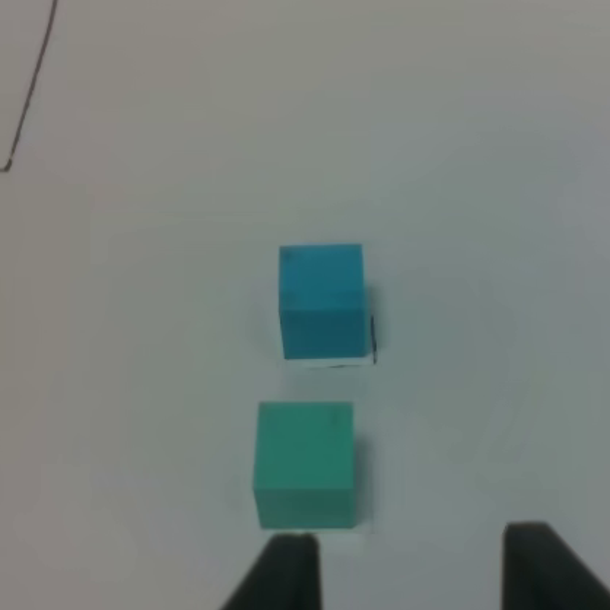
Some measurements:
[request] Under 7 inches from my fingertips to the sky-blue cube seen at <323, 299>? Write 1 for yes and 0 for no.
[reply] 0
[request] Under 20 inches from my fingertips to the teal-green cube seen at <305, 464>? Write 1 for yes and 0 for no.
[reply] 1
